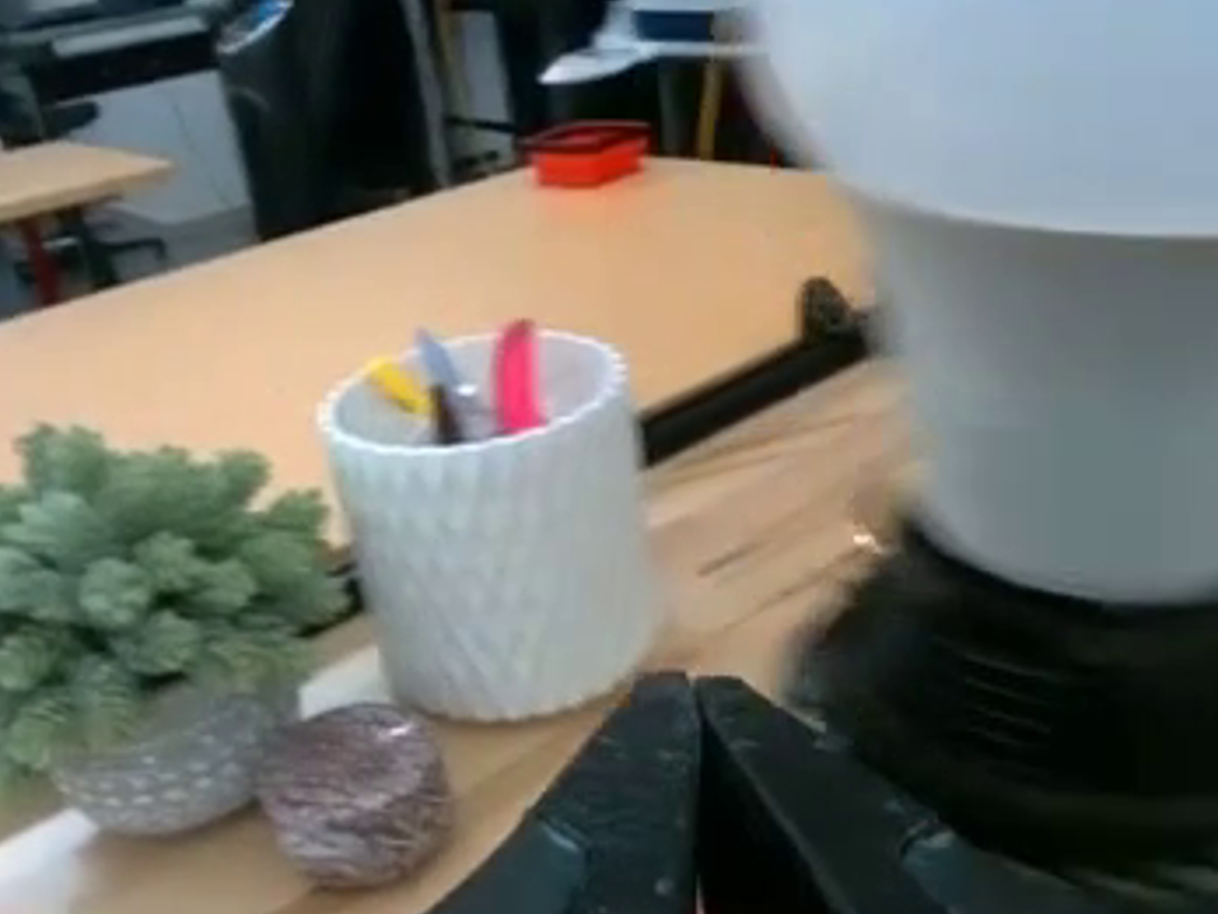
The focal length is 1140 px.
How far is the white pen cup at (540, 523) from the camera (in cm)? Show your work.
Physical size ≈ 11.4 cm
Edges: (355, 567), (642, 500)
Size in pixels = √((642 - 355)² + (567 - 500)²) = 295 px
Depth = focal length × physical size / size in pixels = 1140 × 11.4 / 295 = 44.1 cm
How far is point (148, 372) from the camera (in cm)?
93.6
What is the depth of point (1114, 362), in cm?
7.6
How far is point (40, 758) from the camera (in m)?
0.349
